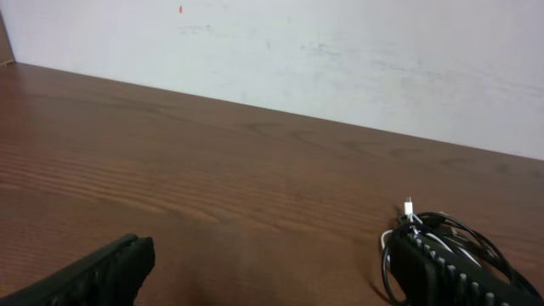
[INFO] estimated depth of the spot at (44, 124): 41.7 cm
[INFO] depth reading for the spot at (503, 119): 61.2 cm
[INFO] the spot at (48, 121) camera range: 42.5 cm
